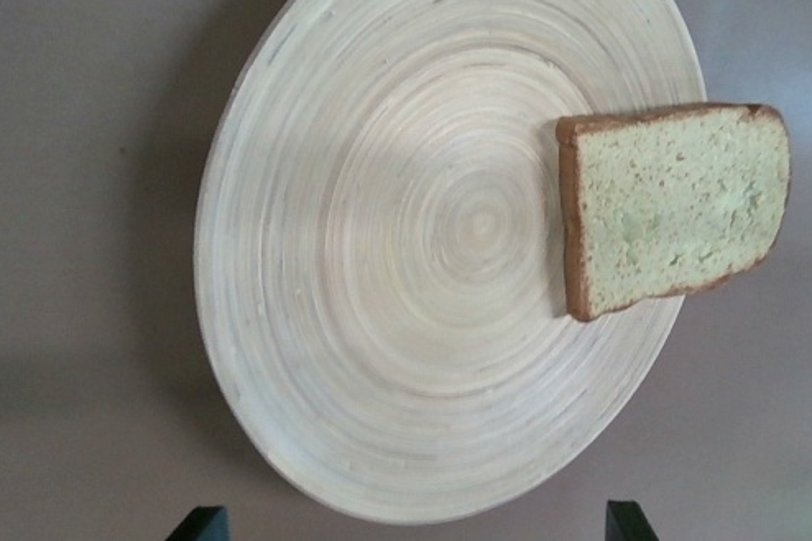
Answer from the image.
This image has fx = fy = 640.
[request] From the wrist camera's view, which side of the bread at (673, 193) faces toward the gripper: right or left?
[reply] Left.
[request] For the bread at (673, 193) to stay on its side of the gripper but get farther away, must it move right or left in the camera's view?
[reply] Right.
